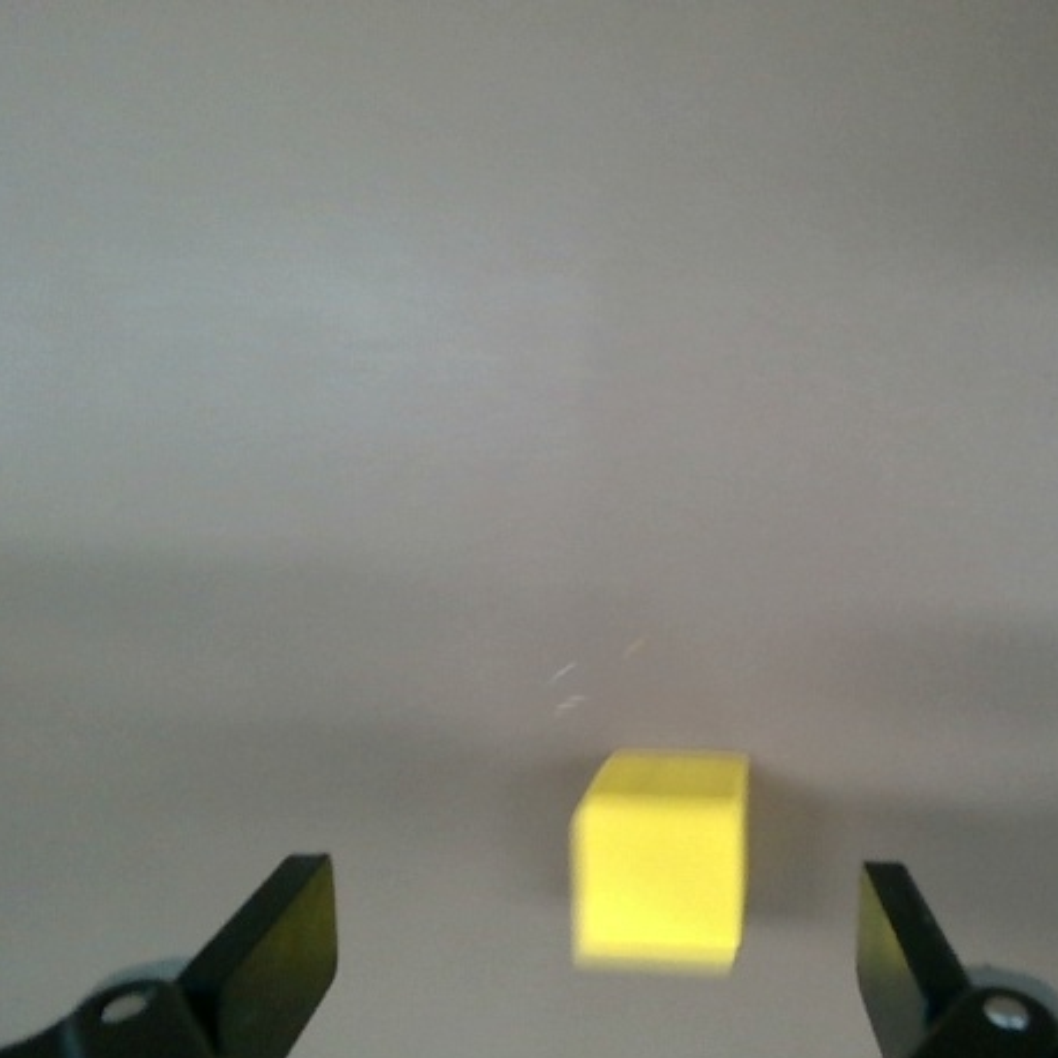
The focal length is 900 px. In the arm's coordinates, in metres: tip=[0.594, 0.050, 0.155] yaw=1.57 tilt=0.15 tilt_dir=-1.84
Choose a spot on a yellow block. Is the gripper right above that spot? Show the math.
Yellow block: at (661, 814)
Going straight down, the gripper lands at: (692, 693)
Gap right in the picture ≈ -0.004 m
Gap up in the picture ≈ -0.025 m
Picture right, in the arm's axes = (cos(yaw), sin(yaw)) = (cos(1.57), sin(1.57)) = (0.001, 1.000)
Picture up, in the arm's axes = (-sin(yaw), cos(yaw)) = (-1.000, 0.001)
Move = gap right * picture right + gap up * picture up = -0.004 * (0.001, 1.000) + (-0.025) * (-1.000, 0.001) = (0.025, -0.004) m
Target = tip + move = (0.594, 0.050) + (0.025, -0.004) = (0.619, 0.046) m
Length of the move = sqrt(0.025^2 + (-0.004)^2) = 0.025 m
Lined up (within 0.02 m)? 0.025 >= 0.02, so no
